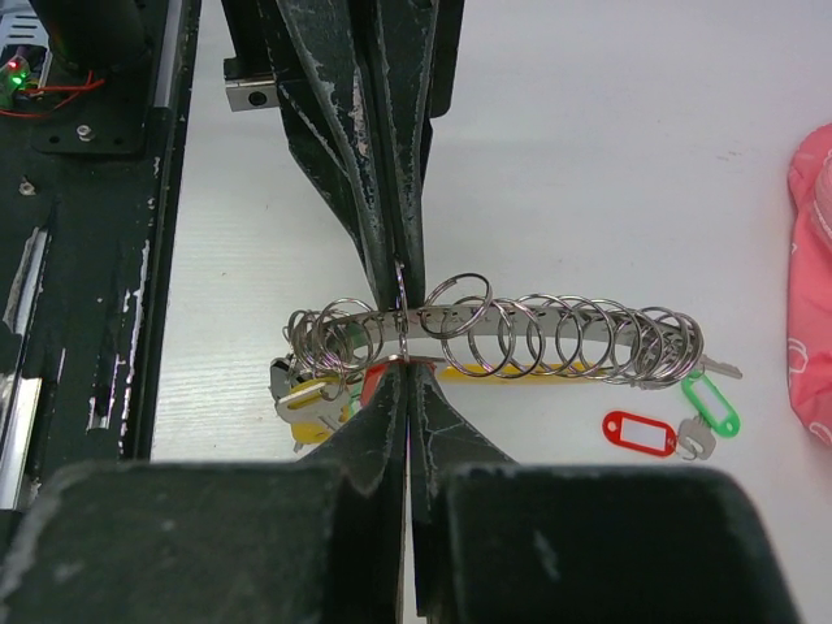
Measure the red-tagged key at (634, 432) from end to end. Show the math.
True size ≈ 4.8 cm
Edges: (604, 424), (675, 443)
Apparent size = √((675 − 604)² + (443 − 424)²) = 73 px
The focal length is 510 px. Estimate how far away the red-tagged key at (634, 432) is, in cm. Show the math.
Distance = focal length × true size / apparent size = 510 × 4.8 / 73 = 33.5 cm
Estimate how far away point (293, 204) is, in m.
0.35
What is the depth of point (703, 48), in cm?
49.5
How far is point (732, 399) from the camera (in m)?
0.34
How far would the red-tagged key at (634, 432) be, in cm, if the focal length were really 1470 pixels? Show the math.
Distance = focal length × true size / apparent size = 1470 × 4.8 / 73 = 96.7 cm
